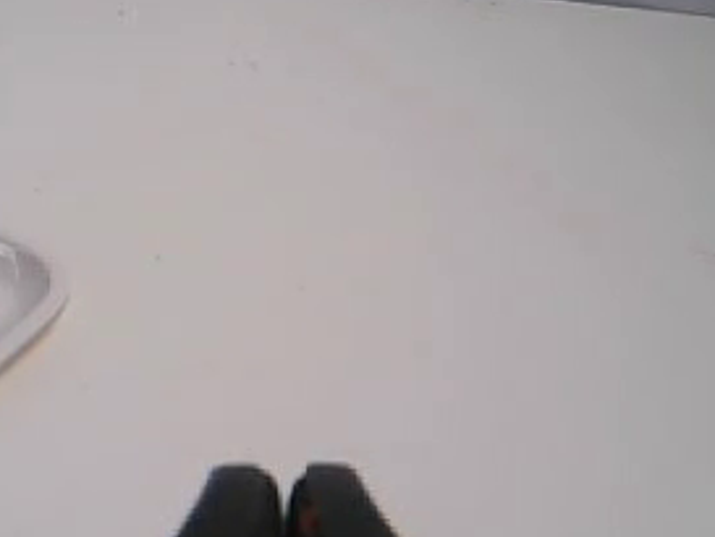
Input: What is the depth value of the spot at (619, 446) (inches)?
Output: That's 17 inches.
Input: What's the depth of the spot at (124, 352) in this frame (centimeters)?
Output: Roughly 42 centimeters from the viewpoint.
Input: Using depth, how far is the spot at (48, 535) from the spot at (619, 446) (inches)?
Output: They're about 7 inches apart.
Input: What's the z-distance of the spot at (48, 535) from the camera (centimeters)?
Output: Roughly 35 centimeters.
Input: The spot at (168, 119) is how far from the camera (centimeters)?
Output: 56 centimeters from the camera.
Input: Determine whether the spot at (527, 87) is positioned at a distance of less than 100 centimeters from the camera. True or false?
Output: True
